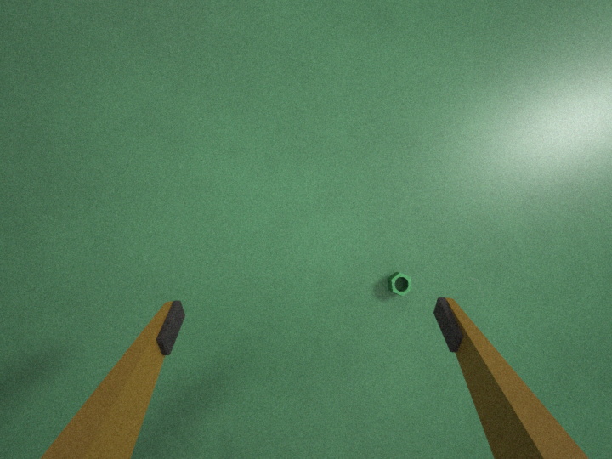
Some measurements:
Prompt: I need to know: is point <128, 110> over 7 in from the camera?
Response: No.

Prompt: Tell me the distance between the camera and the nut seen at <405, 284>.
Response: Around 6.0 in.

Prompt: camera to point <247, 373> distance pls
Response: Around 5.5 in.

